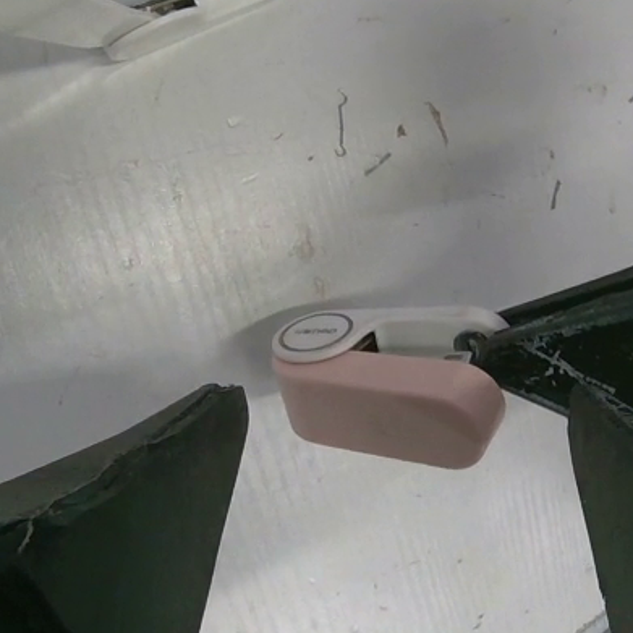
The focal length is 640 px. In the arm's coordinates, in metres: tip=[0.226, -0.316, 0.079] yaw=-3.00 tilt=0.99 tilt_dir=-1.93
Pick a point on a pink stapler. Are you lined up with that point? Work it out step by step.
Pink stapler: pixel (374, 381)
Where the gripper would land if lowered straight down: (402, 395)
Gap right in the picture: about -0.003 m
Gap up in the picture: about 0.002 m
Picture right, in the arm's axes = (cos(yaw), sin(yaw)) = (cos(-3.00), sin(-3.00)) = (-0.990, -0.141)
Picture up, in the arm's axes = (-sin(yaw), cos(yaw)) = (0.141, -0.990)
Move = gap right * picture right + gap up * picture up = -0.003 * (-0.990, -0.141) + 0.002 * (0.141, -0.990) = (0.003, -0.002) m
Goal = tip + move = (0.226, -0.316) + (0.003, -0.002) = (0.229, -0.318) m
Distance to move = sqrt(0.003^2 + (-0.002)^2) = 0.004 m
Lined up (within 0.02 m)? 0.004 < 0.02, so yes
